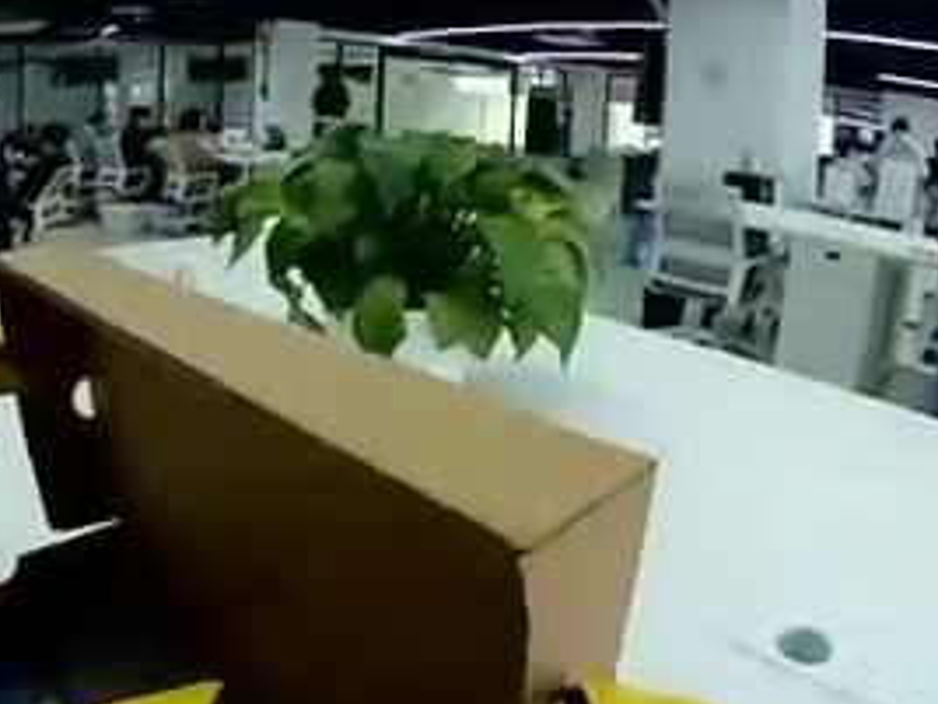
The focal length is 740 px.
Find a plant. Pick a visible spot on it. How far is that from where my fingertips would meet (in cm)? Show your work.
Where the fingertips would meet: at (455, 671), depth ≈ 12.8 cm
Plant: at (442, 225), depth ≈ 62.9 cm
Forward = object depth - fingertip depth = 62.9 - 12.8 = 50.1 cm
Right of the fingertips ≈ 3.1 cm
Down from the fingertips ≈ -18.0 cm
Total distance = √(forward² + right² + down²) = √(50.1² + 3.1² + (-18.0)²) = 53.3 cm
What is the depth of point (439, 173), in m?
0.613
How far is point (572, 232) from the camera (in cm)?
67.1
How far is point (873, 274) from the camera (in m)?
2.489
